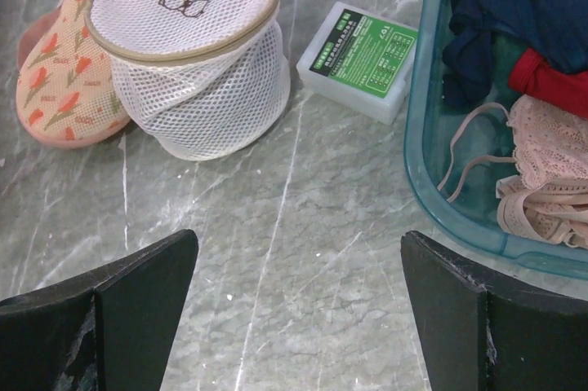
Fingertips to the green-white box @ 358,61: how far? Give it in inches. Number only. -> 9.4
